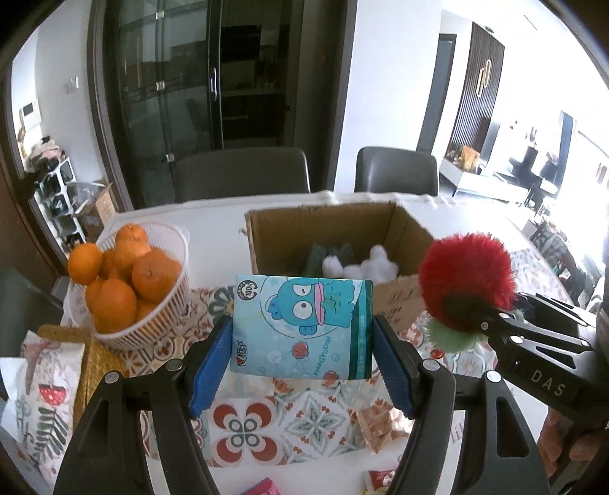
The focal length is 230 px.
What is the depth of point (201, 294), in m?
0.377
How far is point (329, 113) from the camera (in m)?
1.286
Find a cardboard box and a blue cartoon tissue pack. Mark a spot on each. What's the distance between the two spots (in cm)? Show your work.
Cardboard box: pixel (282, 236), depth ≈ 33.1 cm
Blue cartoon tissue pack: pixel (295, 327), depth ≈ 10.6 cm
Gap in the image plane ≈ 6.9 cm
Depth gap = 33.1 − 10.6 = 22.5 cm
Distance = √(gap in the image plane² + depth gap²) = √(6.9² + 22.5²) = 23.5 cm
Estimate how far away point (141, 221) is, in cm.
51.4
